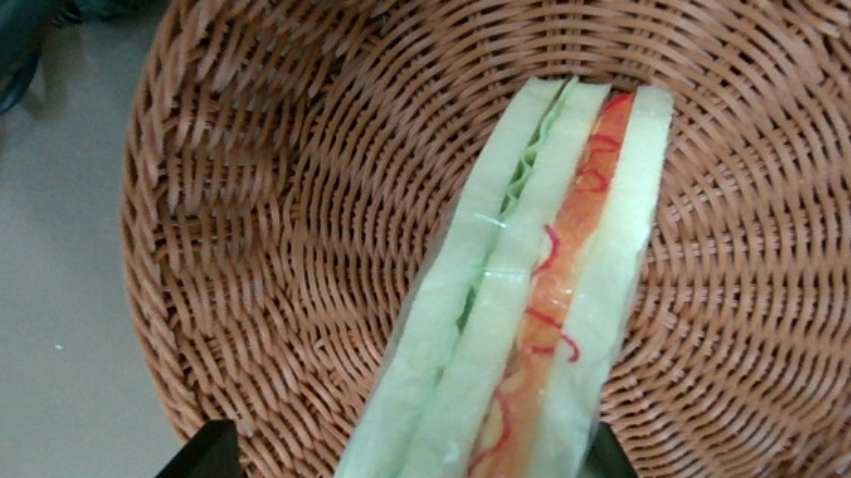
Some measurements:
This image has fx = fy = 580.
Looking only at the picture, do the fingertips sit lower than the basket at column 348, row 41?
yes

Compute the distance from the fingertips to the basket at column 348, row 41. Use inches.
5.3 in

